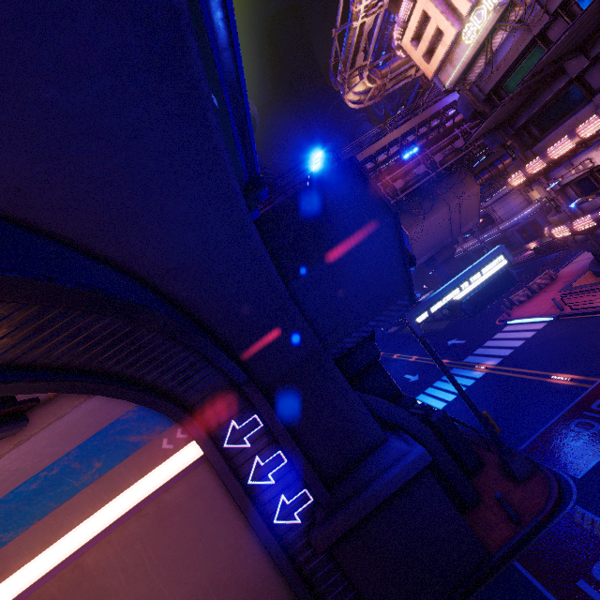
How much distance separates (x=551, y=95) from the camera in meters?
16.9

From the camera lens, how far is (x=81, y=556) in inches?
365

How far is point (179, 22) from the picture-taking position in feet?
8.15

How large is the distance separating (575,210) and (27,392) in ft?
90.4

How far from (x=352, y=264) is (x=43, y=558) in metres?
13.8

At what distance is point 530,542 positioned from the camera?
9.25 meters

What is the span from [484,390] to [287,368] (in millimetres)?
14431

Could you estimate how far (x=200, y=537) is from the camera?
32.3 feet

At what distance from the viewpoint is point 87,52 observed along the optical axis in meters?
2.26

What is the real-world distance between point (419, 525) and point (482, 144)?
1431 inches

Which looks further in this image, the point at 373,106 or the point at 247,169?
the point at 373,106

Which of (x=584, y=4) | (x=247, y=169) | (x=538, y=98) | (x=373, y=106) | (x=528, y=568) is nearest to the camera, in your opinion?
(x=247, y=169)

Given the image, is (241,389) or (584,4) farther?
(584,4)

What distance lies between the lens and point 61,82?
234 cm

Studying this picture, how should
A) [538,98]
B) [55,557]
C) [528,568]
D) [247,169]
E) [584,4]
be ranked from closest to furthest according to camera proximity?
[247,169] → [528,568] → [55,557] → [584,4] → [538,98]

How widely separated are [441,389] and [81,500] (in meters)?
21.2

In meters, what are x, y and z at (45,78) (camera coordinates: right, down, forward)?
(-1.91, -1.66, 2.25)

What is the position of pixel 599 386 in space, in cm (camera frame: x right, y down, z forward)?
(1287, 373, 1289)

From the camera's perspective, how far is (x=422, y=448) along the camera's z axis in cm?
949

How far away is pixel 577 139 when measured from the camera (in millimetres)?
16359

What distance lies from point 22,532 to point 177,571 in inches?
183

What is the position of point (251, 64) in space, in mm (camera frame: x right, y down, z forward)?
(-11557, -56440, 71812)

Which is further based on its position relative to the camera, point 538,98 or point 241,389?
point 538,98
